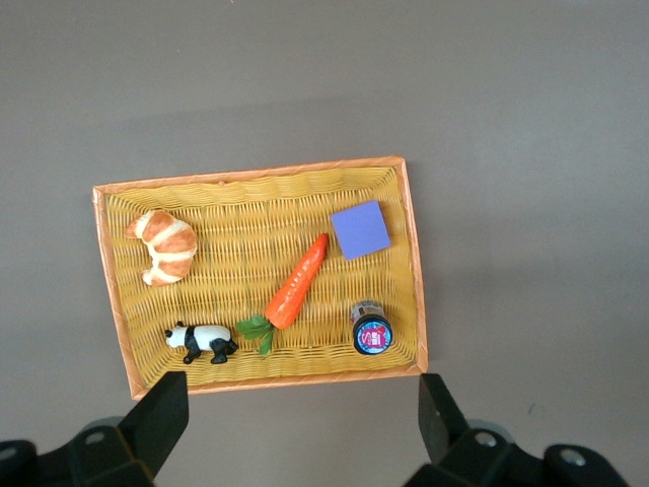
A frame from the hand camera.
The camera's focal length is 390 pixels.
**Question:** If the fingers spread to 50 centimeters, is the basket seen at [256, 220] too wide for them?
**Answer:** no

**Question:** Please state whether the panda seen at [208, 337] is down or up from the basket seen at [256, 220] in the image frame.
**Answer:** down

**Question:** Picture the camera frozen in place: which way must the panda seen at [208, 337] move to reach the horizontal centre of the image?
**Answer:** right

